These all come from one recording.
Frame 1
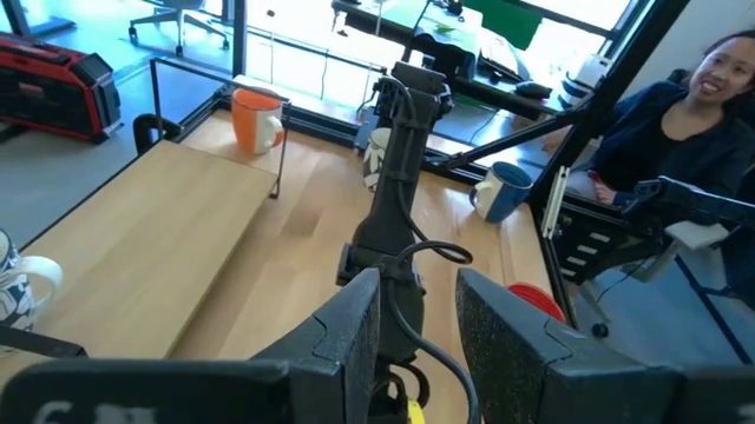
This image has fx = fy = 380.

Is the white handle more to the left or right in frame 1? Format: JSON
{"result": "left"}
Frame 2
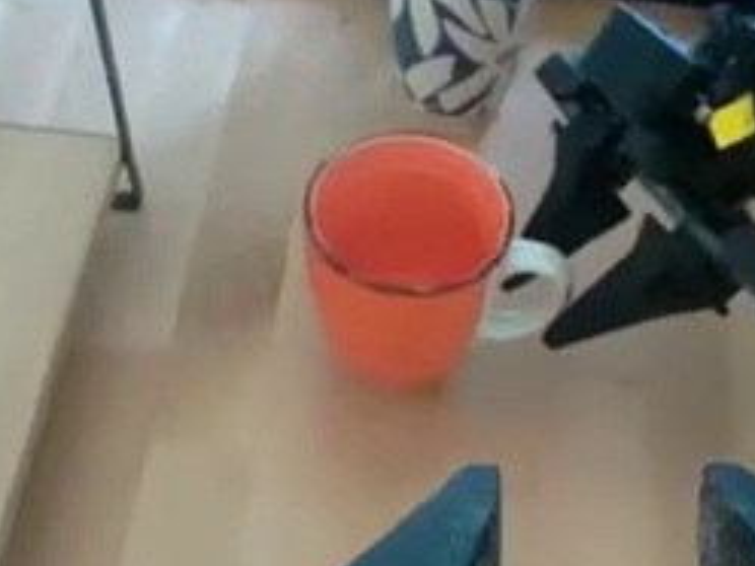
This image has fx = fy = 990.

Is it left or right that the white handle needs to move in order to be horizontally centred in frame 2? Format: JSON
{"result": "left"}
